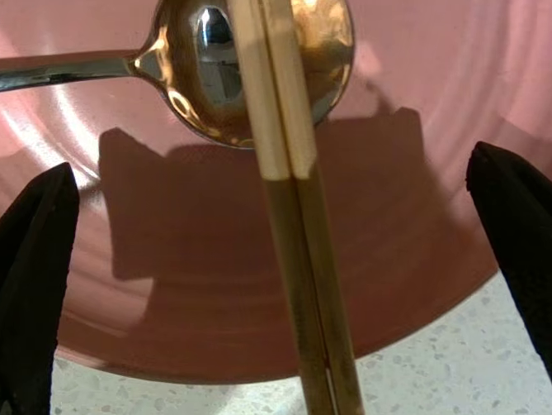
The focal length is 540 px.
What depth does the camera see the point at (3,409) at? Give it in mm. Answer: 70
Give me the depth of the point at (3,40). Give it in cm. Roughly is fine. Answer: 13
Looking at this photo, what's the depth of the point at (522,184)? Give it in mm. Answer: 103
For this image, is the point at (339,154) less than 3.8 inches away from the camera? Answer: No
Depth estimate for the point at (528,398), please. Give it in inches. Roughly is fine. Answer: 7
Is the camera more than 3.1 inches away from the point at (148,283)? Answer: Yes
